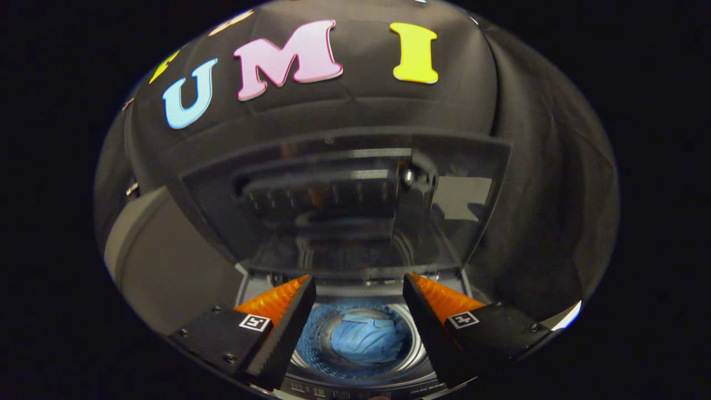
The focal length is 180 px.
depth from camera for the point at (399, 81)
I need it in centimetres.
43.6 cm.

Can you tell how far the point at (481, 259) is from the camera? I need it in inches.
25.2 in.

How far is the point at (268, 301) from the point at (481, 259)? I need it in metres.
0.855 m.

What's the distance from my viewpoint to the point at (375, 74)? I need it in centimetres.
42.0 cm.

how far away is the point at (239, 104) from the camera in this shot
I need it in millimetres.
427 mm.

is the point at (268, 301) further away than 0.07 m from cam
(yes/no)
Yes.

